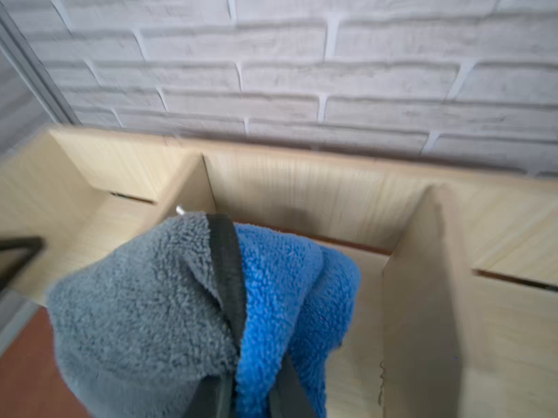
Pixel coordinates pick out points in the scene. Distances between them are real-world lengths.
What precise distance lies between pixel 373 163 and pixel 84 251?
34.9cm

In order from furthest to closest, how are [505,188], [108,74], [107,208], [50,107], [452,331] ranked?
[50,107], [108,74], [107,208], [505,188], [452,331]

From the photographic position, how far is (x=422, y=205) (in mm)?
189

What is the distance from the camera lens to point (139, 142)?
23.8 cm

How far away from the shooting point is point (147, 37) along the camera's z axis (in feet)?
1.097

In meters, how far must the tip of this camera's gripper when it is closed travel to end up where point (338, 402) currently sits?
0.141

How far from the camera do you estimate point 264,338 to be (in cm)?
6.4

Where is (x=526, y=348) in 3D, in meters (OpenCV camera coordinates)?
(0.200, 0.106, 0.216)

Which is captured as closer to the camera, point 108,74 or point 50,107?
point 108,74

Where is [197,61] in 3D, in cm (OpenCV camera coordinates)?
(-13.0, -21.6, 35.4)

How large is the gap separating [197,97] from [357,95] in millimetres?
264

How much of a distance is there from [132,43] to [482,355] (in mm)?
494

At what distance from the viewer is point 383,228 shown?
0.726 feet

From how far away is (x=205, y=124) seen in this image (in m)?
0.432

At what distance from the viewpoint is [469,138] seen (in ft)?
1.355

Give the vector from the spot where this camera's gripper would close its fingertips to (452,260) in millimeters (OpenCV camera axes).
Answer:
(105, -23, 47)

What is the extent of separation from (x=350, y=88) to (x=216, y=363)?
1.286ft

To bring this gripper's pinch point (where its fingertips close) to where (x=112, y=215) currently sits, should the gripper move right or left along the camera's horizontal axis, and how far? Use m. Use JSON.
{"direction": "left", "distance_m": 0.233}

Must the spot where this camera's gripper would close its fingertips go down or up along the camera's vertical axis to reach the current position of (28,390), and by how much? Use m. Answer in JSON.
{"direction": "down", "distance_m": 0.262}

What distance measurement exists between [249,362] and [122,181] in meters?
0.313

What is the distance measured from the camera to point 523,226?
19.1 cm

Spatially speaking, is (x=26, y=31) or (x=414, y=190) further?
(x=26, y=31)

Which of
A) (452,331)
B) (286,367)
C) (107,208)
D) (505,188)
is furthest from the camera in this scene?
(107,208)

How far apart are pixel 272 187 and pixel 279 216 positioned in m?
0.036

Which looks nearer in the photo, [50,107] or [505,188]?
[505,188]

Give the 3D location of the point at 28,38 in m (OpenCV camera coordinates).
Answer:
(-0.444, -0.283, 0.364)

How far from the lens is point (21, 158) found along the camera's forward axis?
23.1cm
